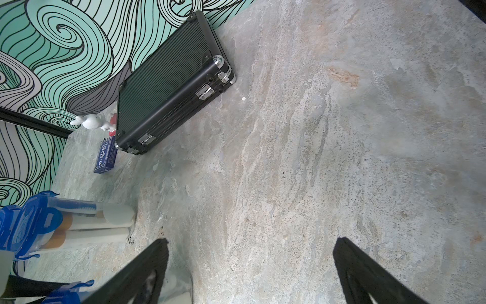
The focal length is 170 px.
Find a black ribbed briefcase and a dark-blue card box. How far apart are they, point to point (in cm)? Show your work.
Black ribbed briefcase: at (168, 81), depth ≈ 35.9 cm
Dark-blue card box: at (105, 155), depth ≈ 47.3 cm
Gap in the image plane ≈ 27.3 cm
Depth gap = 47.3 - 35.9 = 11.4 cm
Straight-line distance = √(gap in the image plane² + depth gap²) = √(27.3² + 11.4²) = 29.6 cm
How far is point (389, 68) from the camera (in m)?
0.240
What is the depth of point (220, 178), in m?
0.301
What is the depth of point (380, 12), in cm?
27.1
